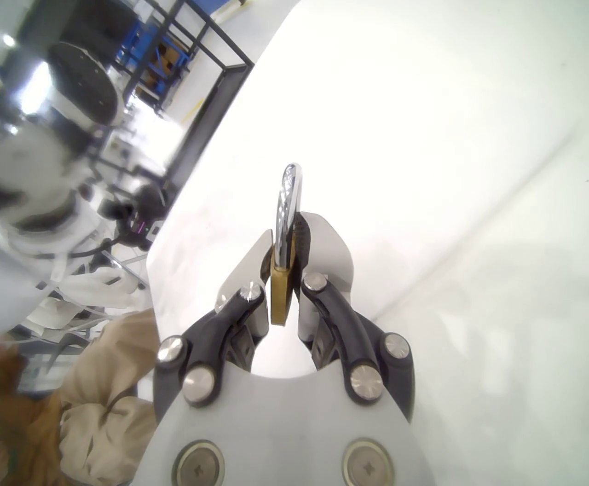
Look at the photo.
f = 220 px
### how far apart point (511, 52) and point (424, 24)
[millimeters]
90 millimetres

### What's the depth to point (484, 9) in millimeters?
149 millimetres

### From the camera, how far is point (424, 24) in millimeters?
183 millimetres

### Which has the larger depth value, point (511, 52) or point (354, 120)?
Point (354, 120)

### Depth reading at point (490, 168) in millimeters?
123 millimetres

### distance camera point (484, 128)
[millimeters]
131 millimetres

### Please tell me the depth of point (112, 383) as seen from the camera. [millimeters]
628 millimetres

